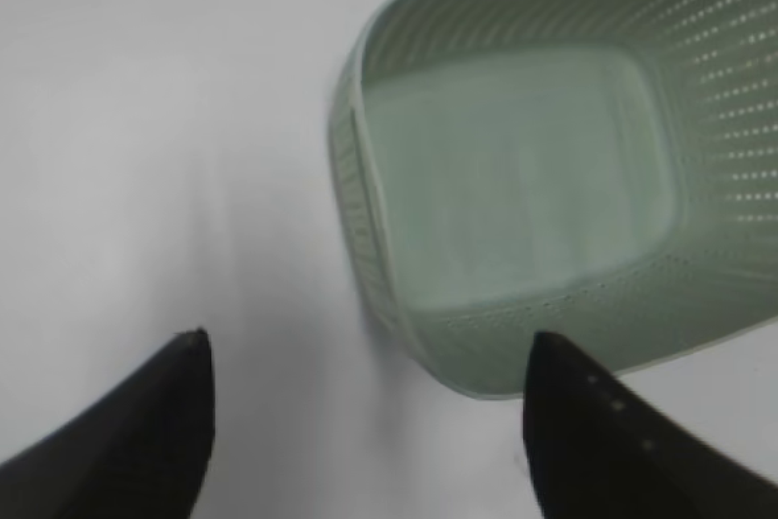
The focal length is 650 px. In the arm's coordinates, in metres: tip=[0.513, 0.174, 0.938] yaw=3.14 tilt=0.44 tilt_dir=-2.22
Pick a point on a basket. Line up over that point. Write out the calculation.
Basket: pixel (554, 135)
Going straight down, the gripper lands at: (259, 278)
Error right in the image ≈ 0.141 m
Error up in the image ≈ 0.067 m
Image right, in the arm's axes = (cos(yaw), sin(yaw)) = (cos(3.14), sin(3.14)) = (-1.000, 0.002)
Image up, in the arm's axes = (-sin(yaw), cos(yaw)) = (-0.002, -1.000)
Move = error right × image right + error up × image up = 0.141 × (-1.000, 0.002) + 0.067 × (-0.002, -1.000) = (-0.141, -0.067) m
Goal = tip + move = (0.513, 0.174) + (-0.141, -0.067) = (0.372, 0.107) m
Length of the move = √((-0.141)² + (-0.067)²) = 0.156 m
Lined up before moving (within 0.02 m)? 0.156 ≥ 0.02, so no
